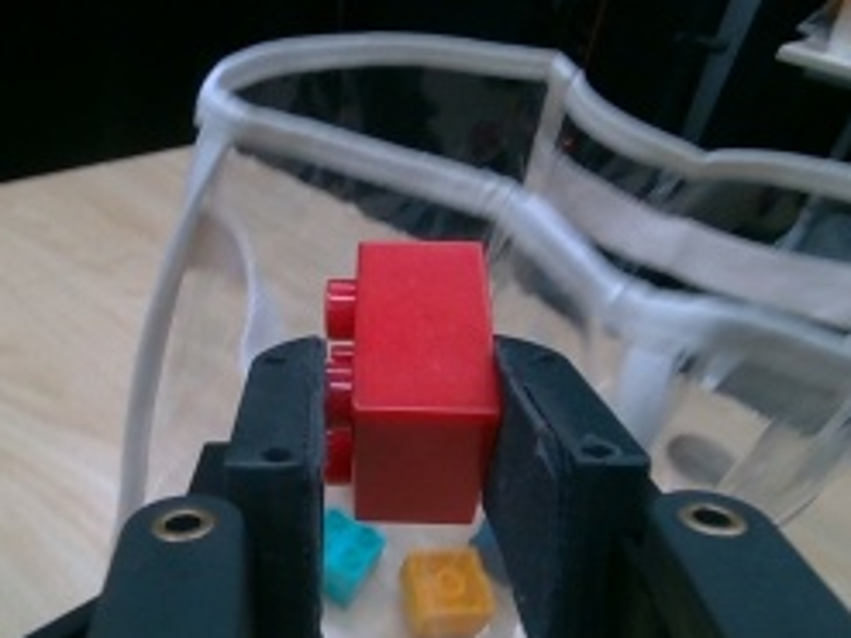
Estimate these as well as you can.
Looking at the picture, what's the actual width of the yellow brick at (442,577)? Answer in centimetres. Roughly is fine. I'd estimate 4 cm.
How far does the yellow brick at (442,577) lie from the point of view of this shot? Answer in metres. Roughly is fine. 0.32 m.
